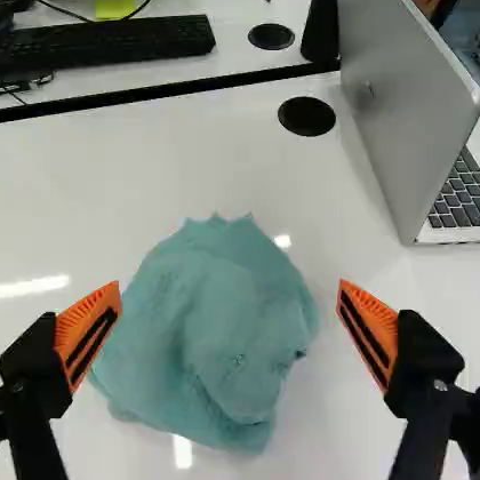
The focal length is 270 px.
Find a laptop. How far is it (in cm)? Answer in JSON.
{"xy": [452, 191], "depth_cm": 33.7}
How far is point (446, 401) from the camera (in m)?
0.097
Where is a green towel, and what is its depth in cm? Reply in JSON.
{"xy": [206, 342], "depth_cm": 23.1}
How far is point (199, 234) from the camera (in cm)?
31.0
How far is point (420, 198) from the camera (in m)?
0.242
